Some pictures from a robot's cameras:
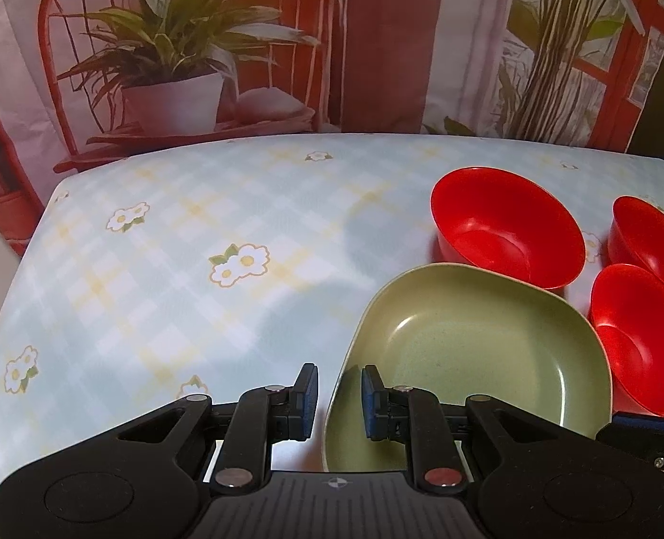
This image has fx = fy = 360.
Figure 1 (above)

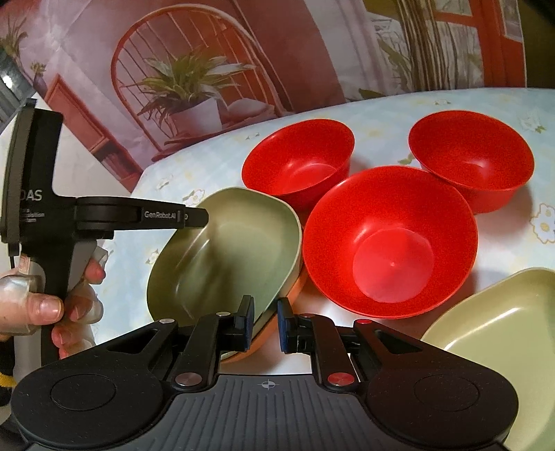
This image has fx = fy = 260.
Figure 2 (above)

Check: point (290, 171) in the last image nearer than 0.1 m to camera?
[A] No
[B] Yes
[A]
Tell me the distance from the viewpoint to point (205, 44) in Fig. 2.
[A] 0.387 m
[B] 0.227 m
[A]
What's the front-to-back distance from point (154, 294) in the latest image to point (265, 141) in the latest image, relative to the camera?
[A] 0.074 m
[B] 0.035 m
[A]
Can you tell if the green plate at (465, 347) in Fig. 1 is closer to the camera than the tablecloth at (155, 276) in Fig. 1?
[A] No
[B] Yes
[B]
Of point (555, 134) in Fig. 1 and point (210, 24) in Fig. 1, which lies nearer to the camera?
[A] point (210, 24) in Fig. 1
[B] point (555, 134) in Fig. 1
[A]
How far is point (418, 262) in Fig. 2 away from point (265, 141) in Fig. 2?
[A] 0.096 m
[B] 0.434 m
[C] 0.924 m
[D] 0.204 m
[D]
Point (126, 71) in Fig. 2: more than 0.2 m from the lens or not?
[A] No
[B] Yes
[B]
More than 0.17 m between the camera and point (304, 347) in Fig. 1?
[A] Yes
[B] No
[A]
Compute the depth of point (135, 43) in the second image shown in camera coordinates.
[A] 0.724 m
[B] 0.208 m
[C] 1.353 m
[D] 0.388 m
[D]
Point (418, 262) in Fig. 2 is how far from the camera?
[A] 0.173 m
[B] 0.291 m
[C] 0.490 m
[A]
